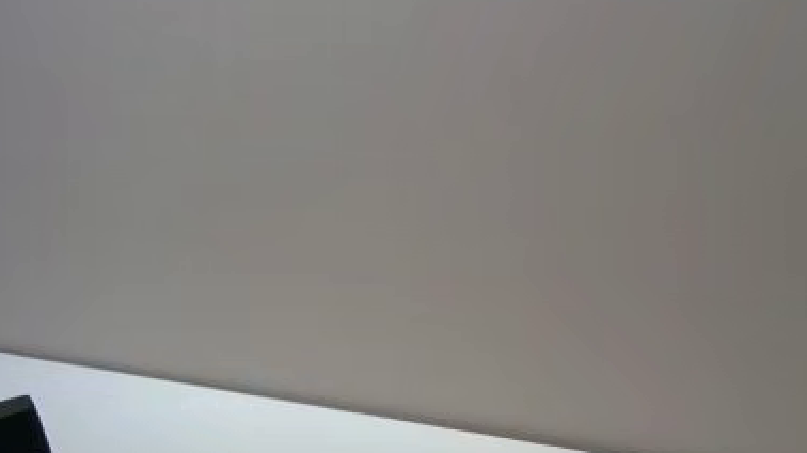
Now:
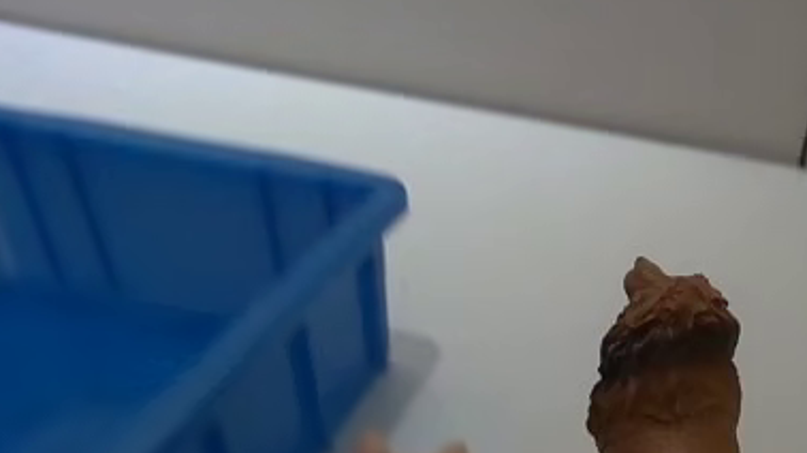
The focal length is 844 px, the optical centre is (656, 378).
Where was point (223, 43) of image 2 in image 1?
[429, 409]
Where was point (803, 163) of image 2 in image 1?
out of view
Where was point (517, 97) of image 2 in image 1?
[674, 450]
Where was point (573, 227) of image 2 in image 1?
out of view
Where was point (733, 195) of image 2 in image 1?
out of view
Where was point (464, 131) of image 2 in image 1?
out of view
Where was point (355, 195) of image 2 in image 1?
out of view
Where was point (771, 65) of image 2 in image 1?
out of view
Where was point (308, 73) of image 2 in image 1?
[497, 432]
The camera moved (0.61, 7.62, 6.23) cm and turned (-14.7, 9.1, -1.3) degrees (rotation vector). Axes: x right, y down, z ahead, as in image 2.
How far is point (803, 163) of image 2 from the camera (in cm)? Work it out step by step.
Same point in image 1: out of view, so can't triangulate
Depth by eye ≈ 53.7 cm
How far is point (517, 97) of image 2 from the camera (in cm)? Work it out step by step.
Same point in image 1: (674, 450)
Lens distortion: small
Without the rotation = (674, 450) rotated by (14.7, -9.1, 1.3) degrees = (539, 230)
Parallax in y = 230 - 97 = 133 px
Pixels from centre = 230 - 378 = -148 px
Depth = (focal length × move down - pixels from centre × move ahead) / parallax = (844 × 7.62 - (-148) × 6.23) / 133 = (6431.28 - (-922.04)) / 133 = 7353.32 / 133 = 55.3 cm
